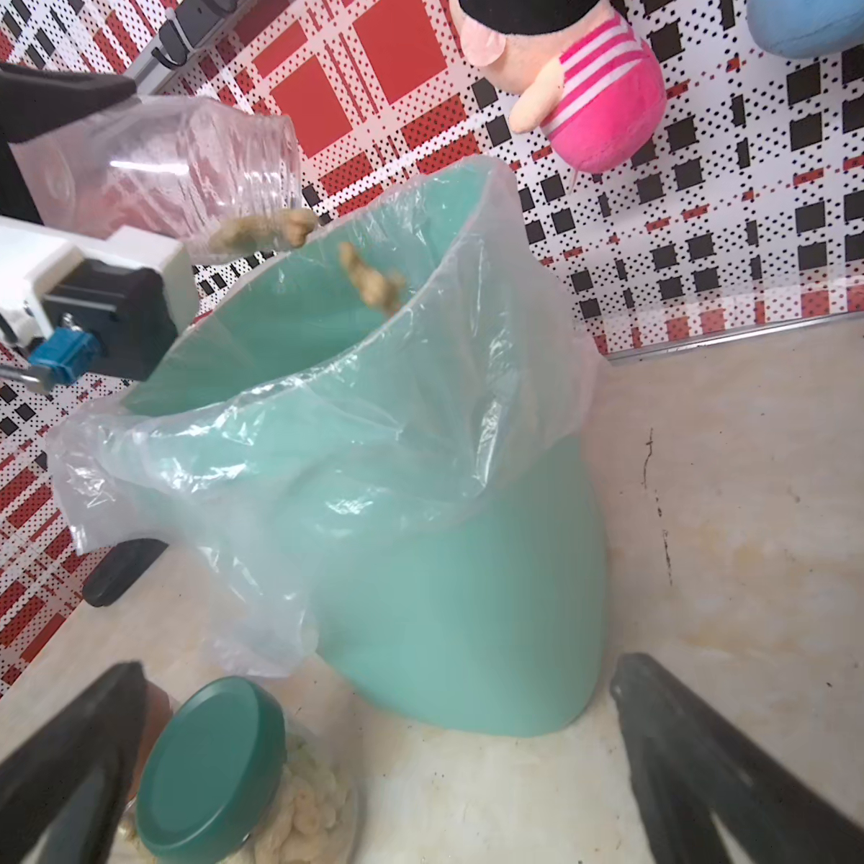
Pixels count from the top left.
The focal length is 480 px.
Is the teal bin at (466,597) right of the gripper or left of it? right
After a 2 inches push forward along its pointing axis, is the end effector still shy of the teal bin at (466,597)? yes
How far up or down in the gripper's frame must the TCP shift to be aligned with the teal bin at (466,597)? 2.7 inches down
